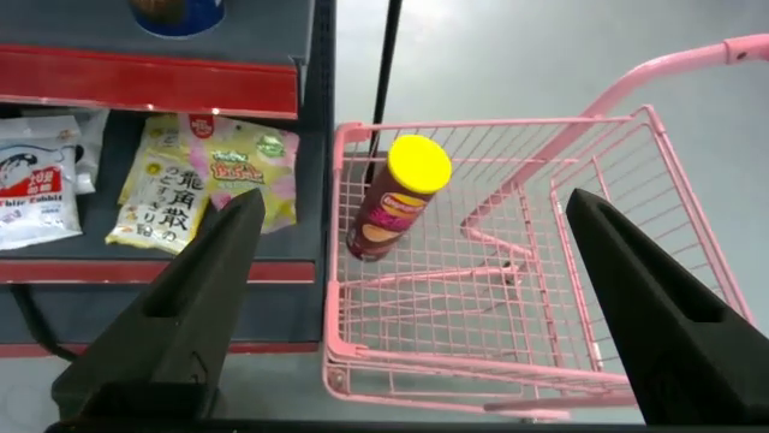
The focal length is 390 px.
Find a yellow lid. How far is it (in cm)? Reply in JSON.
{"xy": [417, 158], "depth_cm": 40.8}
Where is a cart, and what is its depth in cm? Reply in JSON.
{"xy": [469, 331], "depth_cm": 112.7}
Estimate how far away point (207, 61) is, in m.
0.281
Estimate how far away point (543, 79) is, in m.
1.784
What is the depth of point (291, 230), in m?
0.672
